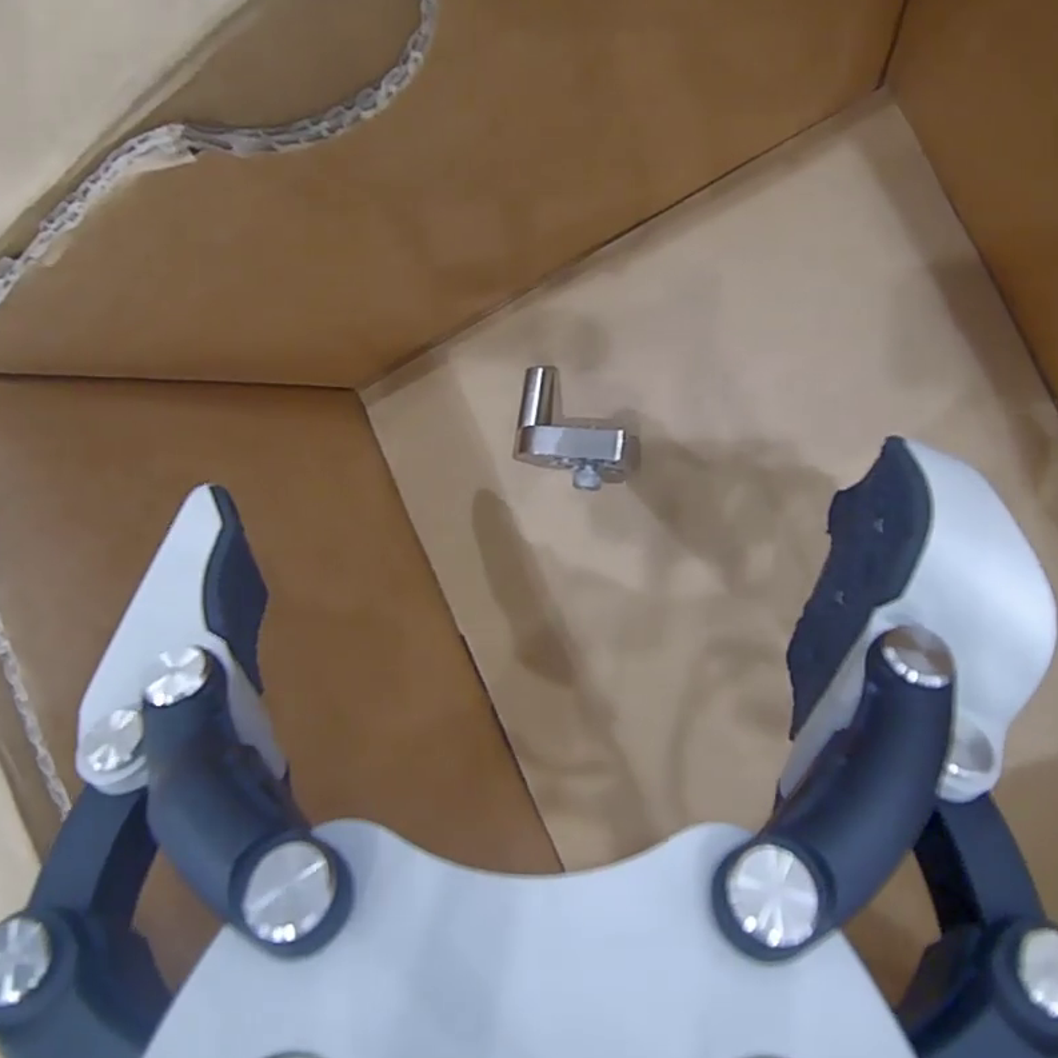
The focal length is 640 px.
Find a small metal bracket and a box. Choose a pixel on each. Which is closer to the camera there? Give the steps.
Small metal bracket: pixel (598, 451), depth ≈ 20.9 cm
Box: pixel (1013, 124), depth ≈ 13.2 cm
Depths: 13.2 < 20.9
Closer to the camera: box
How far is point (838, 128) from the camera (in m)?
0.195
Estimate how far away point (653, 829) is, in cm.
23.6
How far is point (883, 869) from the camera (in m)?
0.062
